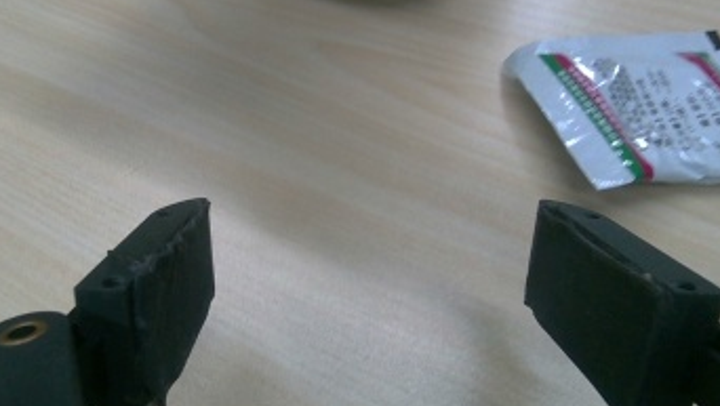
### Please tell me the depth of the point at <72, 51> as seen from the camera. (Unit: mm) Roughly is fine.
182 mm

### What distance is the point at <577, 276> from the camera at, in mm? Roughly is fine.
83 mm

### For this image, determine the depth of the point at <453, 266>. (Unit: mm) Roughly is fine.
129 mm

